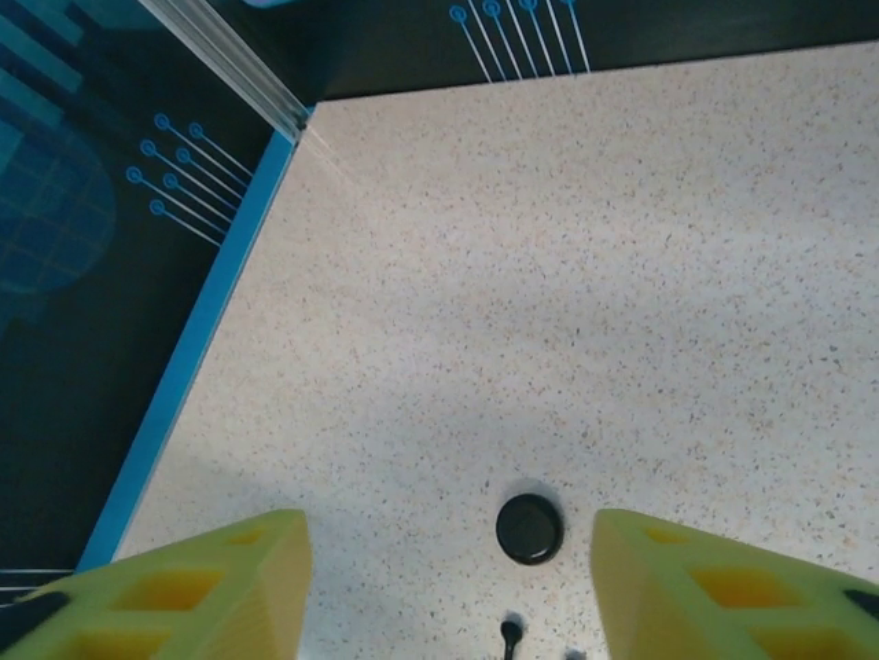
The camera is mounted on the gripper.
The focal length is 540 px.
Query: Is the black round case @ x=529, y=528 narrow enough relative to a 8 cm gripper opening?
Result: Yes.
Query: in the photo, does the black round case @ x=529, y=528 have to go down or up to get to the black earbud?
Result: Down.
